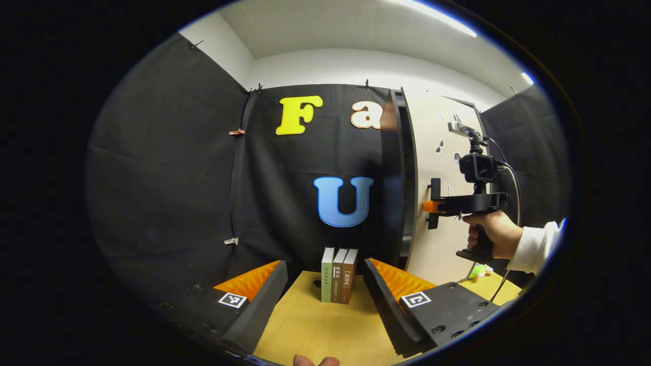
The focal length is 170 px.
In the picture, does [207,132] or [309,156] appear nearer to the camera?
[207,132]

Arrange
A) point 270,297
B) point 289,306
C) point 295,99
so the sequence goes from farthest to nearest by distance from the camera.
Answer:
point 295,99 → point 289,306 → point 270,297

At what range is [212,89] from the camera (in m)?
0.54

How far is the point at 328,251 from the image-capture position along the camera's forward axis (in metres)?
0.65

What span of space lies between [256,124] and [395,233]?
0.98 metres

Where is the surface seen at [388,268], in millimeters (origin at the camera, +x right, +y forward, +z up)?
(57, 119, -84)

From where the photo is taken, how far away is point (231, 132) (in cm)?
77.5

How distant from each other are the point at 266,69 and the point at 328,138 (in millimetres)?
949

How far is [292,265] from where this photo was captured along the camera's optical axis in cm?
87.7

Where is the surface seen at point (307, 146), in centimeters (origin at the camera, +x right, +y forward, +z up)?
(-9.3, 89.5, 25.5)

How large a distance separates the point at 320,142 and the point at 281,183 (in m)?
0.34

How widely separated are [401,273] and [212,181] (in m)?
0.84

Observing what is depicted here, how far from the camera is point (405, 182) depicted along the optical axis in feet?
1.42

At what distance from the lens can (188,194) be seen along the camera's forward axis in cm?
51.1

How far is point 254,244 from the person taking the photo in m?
0.84

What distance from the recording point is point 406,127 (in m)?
0.44

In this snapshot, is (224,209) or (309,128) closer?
(224,209)

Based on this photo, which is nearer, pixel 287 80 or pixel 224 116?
pixel 224 116

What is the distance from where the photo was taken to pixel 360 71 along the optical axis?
35.74 inches

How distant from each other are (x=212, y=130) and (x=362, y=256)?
1145mm

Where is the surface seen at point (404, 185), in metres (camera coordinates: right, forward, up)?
(0.235, 0.435, 0.001)

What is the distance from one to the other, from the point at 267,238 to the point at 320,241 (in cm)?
31.0

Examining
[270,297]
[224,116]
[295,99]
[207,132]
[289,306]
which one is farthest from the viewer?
[295,99]
